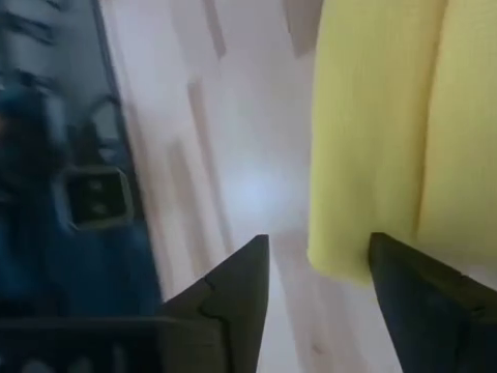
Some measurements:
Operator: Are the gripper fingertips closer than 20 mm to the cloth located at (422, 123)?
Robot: Nope
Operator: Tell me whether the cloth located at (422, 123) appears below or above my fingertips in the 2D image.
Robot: Above
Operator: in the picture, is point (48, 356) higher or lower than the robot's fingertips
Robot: Lower
